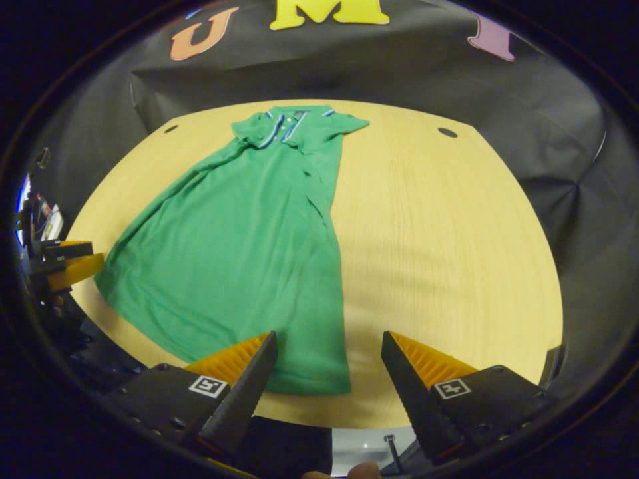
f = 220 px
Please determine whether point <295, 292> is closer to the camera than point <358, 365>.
No
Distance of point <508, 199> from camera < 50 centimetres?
Yes
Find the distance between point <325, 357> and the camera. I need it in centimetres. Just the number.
16.3
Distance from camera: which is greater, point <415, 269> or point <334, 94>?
point <334, 94>
